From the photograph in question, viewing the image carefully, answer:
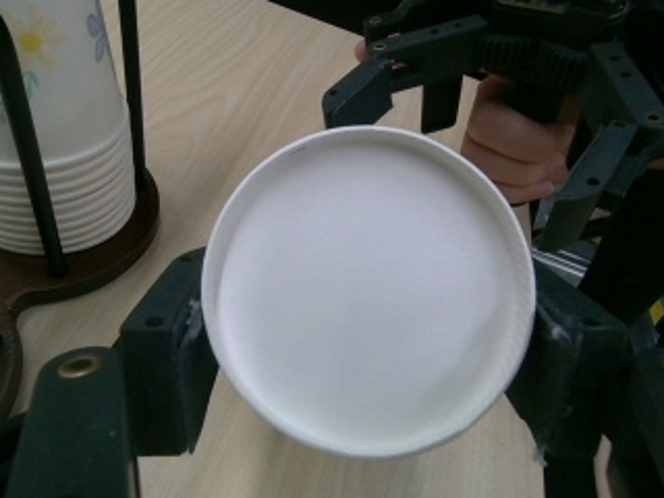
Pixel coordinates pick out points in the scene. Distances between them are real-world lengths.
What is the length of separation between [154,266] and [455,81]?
16.3cm

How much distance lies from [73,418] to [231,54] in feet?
1.20

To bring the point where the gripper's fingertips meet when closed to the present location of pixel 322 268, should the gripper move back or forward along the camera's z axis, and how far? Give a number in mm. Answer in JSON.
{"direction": "back", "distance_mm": 39}

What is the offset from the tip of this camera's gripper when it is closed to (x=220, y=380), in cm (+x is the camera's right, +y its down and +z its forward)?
(-5.0, 4.9, 7.5)

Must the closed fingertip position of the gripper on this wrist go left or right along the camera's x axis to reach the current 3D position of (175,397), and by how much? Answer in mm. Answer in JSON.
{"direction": "left", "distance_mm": 27}

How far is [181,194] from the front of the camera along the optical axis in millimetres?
252

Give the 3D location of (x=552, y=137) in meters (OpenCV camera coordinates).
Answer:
(0.097, -0.049, 0.205)

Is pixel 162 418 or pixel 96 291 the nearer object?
pixel 162 418

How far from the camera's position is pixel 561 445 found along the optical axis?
69mm

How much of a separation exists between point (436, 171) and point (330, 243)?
2.0 centimetres

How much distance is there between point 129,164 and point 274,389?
165mm

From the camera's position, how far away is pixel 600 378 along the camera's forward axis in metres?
0.07

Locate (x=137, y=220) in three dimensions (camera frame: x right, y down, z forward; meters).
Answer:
(-0.096, -0.014, 0.217)

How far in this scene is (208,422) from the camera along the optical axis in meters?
0.18

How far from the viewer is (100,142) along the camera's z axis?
0.17 meters

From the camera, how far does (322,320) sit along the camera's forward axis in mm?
74

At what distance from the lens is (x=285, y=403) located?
0.241ft

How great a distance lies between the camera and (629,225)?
1.246ft

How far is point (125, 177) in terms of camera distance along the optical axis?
19.8 centimetres

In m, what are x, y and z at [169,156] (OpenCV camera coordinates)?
(-0.100, -0.056, 0.269)

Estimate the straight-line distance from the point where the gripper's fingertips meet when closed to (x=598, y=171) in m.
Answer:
0.08

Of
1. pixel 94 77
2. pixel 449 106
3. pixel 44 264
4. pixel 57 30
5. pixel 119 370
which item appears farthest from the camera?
pixel 449 106

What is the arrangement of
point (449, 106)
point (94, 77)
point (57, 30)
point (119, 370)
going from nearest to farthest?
point (119, 370), point (57, 30), point (94, 77), point (449, 106)

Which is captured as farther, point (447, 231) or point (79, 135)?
point (79, 135)

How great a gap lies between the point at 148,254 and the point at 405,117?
0.24m

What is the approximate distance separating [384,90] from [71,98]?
0.377 feet

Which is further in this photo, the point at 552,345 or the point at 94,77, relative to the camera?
the point at 94,77
